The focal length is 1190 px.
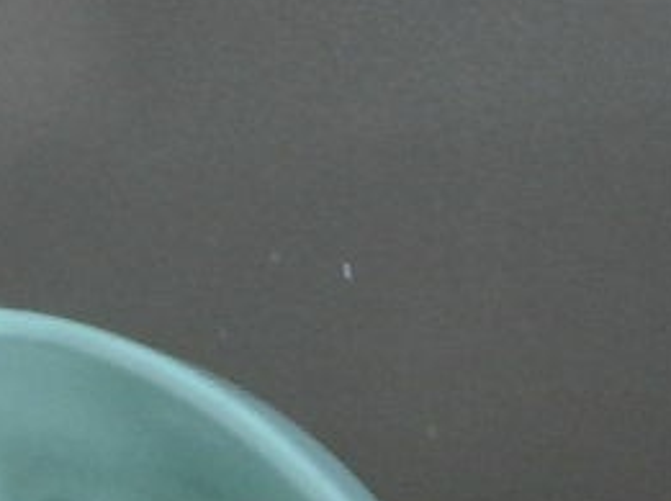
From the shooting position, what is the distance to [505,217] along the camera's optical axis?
19.6cm

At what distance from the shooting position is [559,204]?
19.5 centimetres

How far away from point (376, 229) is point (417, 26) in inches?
1.37

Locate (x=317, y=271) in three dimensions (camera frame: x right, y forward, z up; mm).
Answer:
(-3, 200, -3)

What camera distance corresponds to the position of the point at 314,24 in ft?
0.658

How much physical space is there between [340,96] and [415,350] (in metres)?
0.044

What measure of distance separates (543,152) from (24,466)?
9.6 cm

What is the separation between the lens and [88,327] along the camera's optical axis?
7.35 inches

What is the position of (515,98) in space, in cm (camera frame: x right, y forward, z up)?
(3.0, 19.6, 2.5)

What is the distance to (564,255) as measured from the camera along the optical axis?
194 millimetres

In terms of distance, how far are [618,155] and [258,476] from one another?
77 mm

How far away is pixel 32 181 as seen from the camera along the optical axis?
0.680ft

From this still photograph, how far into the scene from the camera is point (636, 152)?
19.3cm

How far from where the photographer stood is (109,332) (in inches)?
8.08

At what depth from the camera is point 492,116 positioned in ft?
0.644

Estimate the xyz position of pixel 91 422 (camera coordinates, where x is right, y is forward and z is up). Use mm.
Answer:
(-37, 187, -26)

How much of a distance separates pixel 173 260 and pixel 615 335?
0.075 metres
